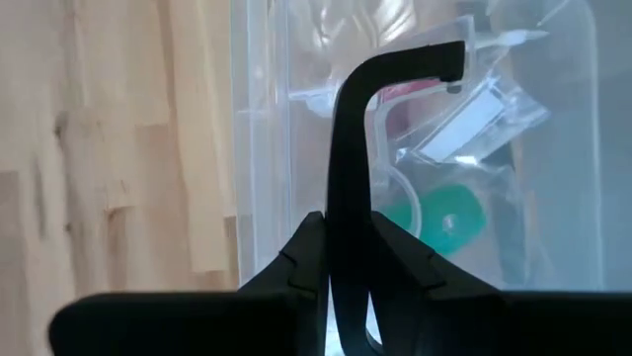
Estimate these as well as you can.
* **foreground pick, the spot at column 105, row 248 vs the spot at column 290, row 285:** The spot at column 290, row 285.
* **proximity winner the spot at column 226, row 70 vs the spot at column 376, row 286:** The spot at column 376, row 286.
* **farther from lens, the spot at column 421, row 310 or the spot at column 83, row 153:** The spot at column 83, row 153.
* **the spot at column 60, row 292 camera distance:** 0.323 metres.
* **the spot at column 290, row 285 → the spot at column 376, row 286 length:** 0.036 metres.
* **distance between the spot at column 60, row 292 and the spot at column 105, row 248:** 0.062 metres.
